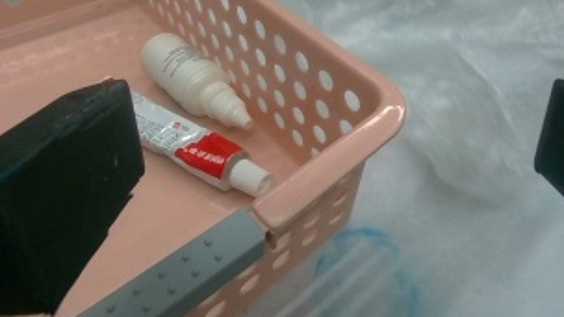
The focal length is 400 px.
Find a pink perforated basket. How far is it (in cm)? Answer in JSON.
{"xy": [47, 12], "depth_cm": 28.9}
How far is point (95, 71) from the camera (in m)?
0.258
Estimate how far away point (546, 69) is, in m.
0.279
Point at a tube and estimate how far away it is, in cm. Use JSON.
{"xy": [199, 151], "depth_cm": 19.7}
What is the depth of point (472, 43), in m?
0.296
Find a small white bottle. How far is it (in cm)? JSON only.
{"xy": [184, 71], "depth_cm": 21.8}
